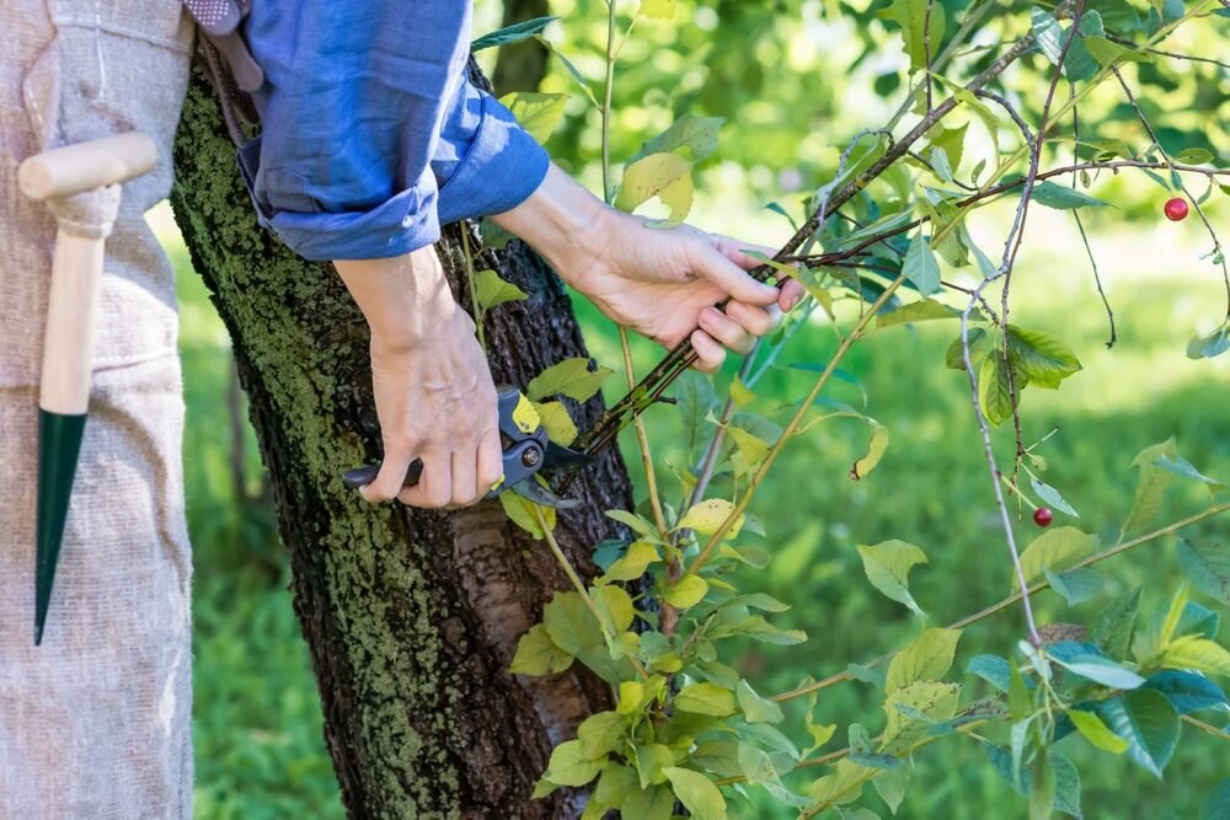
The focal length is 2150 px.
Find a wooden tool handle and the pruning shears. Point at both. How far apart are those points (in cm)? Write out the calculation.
Wooden tool handle: at (86, 165), depth ≈ 131.3 cm
Pruning shears: at (517, 456), depth ≈ 158.4 cm
Gap across the image ≈ 31.0 cm
Depth gap = 158.4 − 131.3 = 27.1 cm
Total distance = √(gap across the image² + depth gap²) = √(31.0² + 27.1²) = 41.2 cm
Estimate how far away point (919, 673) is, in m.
1.524
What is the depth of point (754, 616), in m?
1.613
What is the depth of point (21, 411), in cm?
138.2
